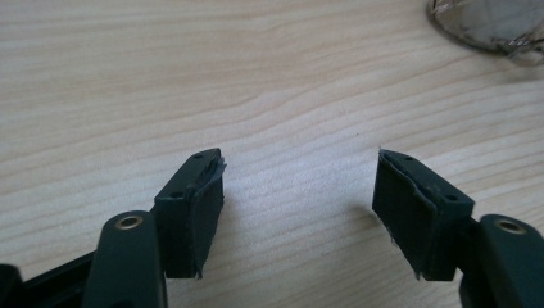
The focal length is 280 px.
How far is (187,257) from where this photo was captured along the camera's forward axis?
71 mm

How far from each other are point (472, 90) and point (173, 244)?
0.532 feet

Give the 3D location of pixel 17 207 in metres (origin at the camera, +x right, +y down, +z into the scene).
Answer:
(-0.097, 0.020, 0.105)

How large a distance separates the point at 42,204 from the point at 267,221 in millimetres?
86

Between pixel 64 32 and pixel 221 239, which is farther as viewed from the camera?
pixel 64 32

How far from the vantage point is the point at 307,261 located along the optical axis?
0.326 ft

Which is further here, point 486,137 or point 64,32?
point 64,32

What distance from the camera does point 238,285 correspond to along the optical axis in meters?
0.094

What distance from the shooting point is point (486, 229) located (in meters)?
0.062

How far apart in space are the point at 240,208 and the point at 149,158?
0.045 meters

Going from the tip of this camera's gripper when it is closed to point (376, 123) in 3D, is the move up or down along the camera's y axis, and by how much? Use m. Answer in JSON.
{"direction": "up", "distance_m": 0.022}

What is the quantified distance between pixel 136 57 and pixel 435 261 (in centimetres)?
15.9

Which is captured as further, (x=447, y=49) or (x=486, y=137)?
(x=447, y=49)

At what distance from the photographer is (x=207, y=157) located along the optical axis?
0.295 feet

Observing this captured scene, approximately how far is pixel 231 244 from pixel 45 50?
0.146m

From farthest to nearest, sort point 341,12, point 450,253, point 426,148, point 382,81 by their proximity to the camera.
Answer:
point 341,12 → point 382,81 → point 426,148 → point 450,253

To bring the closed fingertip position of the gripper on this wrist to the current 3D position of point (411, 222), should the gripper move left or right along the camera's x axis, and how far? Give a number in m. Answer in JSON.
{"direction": "right", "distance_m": 0.028}

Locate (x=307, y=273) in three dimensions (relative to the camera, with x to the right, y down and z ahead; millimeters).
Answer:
(12, 42, 97)

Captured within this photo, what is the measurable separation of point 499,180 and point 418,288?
0.209 ft

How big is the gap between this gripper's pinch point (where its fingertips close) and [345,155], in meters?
0.025

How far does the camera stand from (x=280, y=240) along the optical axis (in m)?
0.103

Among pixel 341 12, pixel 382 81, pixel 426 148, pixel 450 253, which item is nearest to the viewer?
pixel 450 253

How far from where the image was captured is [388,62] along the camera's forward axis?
0.154m

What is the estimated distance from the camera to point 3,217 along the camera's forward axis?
0.103 metres

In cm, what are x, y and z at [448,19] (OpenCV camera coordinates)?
(10.4, -7.9, 16.3)

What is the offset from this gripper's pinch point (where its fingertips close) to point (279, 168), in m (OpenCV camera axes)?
(-0.007, -0.001, 0.004)

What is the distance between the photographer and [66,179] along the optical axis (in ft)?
0.365
